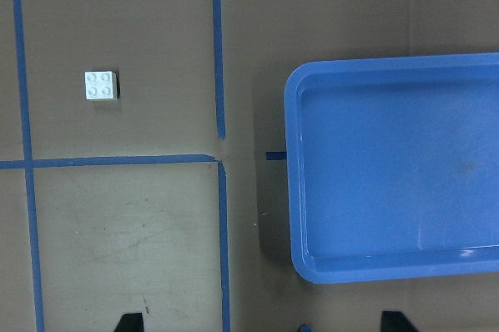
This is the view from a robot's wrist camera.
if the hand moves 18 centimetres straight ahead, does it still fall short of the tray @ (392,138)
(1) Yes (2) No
1
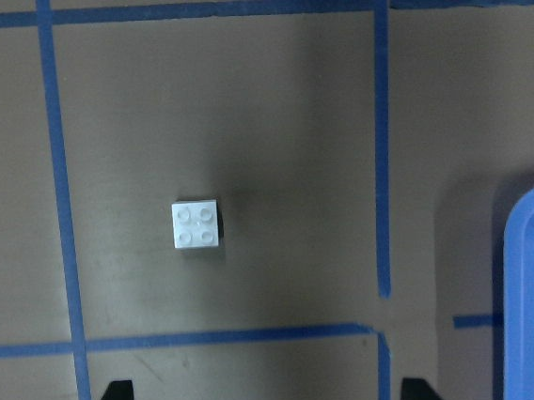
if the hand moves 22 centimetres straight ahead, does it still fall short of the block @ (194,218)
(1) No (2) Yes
1
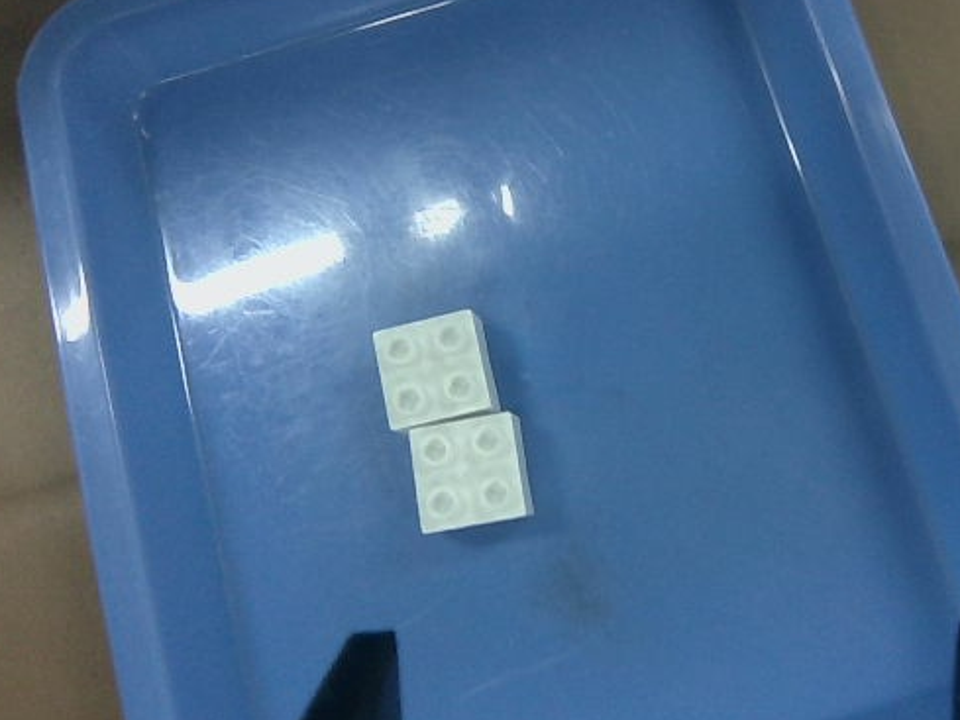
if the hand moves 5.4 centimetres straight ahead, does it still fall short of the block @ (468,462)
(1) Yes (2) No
1
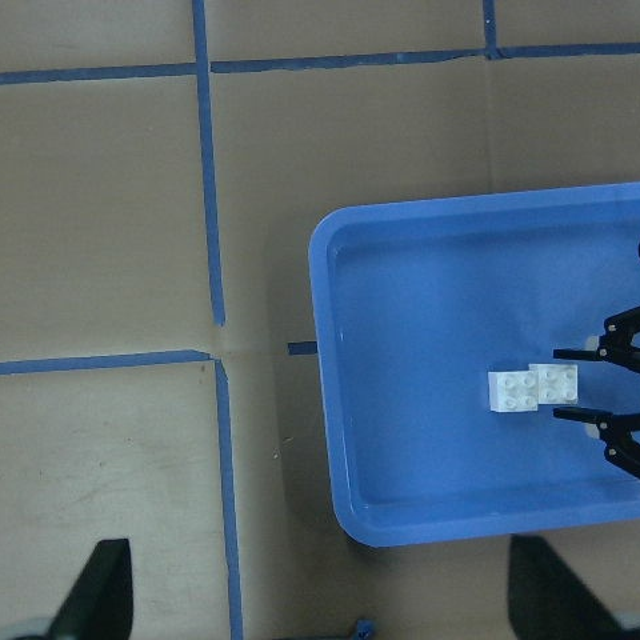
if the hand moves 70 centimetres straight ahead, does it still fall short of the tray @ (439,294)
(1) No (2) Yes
1
